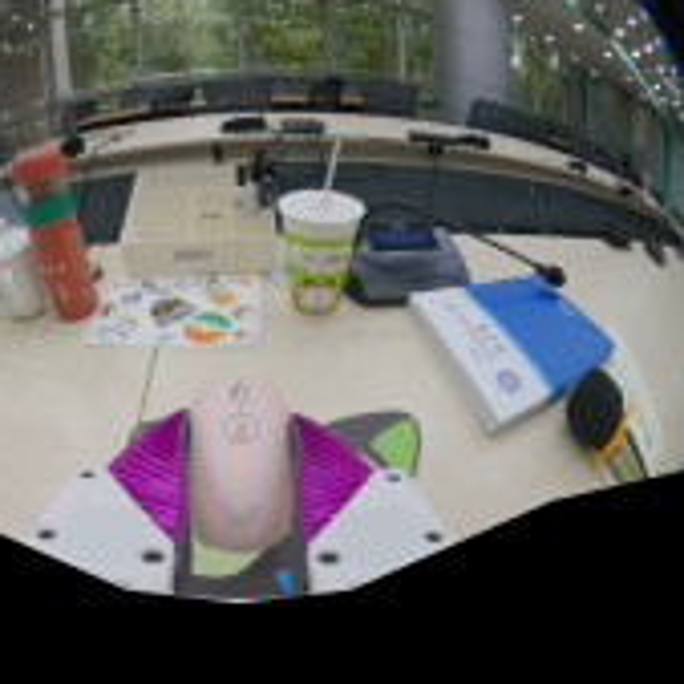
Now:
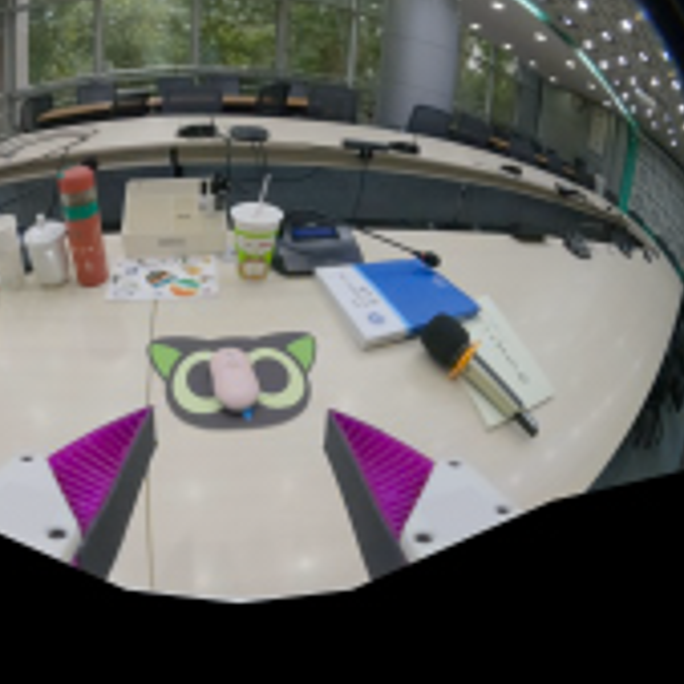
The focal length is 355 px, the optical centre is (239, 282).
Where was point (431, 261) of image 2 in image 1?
[555, 278]
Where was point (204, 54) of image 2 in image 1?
[252, 60]
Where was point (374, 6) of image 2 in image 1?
[417, 2]
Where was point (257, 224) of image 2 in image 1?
[322, 224]
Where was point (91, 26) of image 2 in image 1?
[133, 34]
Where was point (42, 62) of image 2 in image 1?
[87, 74]
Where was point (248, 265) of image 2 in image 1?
[309, 290]
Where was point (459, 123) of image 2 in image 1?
[515, 119]
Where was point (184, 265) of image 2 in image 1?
[210, 289]
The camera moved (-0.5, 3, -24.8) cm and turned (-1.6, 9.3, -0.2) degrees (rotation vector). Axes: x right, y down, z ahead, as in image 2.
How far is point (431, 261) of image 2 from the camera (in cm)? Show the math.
Same point in image 1: (555, 278)
Lens distortion: too large to triangulate
Depth by eye ≈ 67.9 cm
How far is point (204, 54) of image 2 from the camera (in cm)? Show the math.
Same point in image 1: (252, 60)
Lens distortion: too large to triangulate
Depth by eye ≈ 440.5 cm
